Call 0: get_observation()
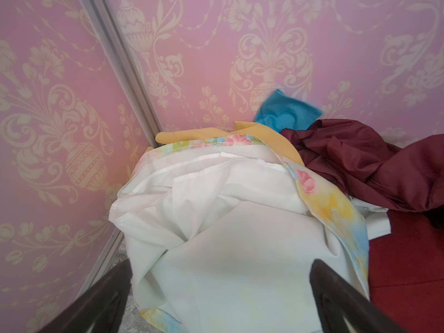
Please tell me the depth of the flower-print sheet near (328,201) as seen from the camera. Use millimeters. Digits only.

241

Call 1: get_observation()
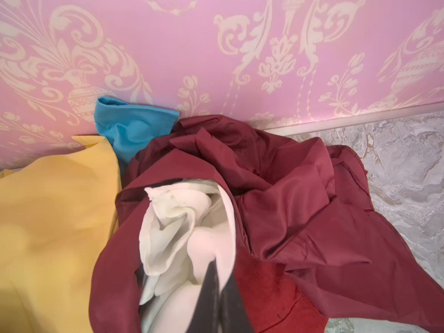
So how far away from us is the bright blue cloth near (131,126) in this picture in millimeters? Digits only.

327

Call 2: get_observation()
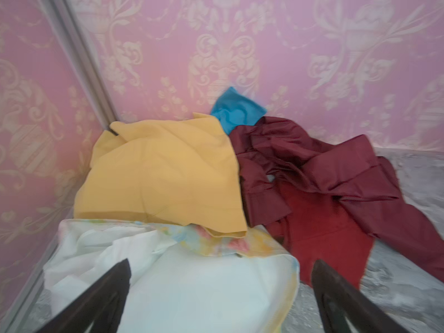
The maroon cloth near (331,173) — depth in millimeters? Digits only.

326

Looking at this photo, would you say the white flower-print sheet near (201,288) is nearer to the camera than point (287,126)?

Yes

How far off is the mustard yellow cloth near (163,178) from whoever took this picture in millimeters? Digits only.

328

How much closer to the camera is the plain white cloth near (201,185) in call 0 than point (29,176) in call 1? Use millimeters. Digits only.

50

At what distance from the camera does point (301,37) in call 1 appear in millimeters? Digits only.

246

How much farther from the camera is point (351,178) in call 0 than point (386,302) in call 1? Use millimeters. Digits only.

55

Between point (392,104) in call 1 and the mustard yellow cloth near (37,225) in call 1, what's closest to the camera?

mustard yellow cloth near (37,225) in call 1

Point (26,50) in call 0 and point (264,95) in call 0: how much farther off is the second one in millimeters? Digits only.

164

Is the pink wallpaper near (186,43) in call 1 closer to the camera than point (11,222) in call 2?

Yes

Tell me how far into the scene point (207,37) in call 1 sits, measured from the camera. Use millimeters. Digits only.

228

